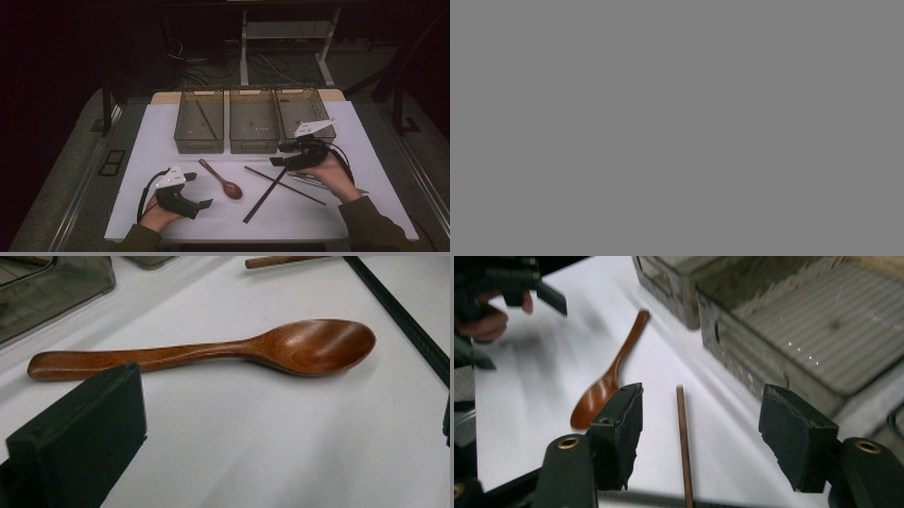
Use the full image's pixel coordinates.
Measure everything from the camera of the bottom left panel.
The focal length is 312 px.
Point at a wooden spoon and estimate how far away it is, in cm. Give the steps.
Location: (221, 351)
Opposite edges: (41, 352), (372, 347)
Size in the image = √((372 - 41)² + (352 - 347)²) = 331 px
Actual size ≈ 17.8 cm
Distance = focal length · actual size / size in the image = 312 · 17.8 / 331 = 16.8 cm
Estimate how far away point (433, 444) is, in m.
0.162
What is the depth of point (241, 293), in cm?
22.3
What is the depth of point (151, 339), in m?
0.184
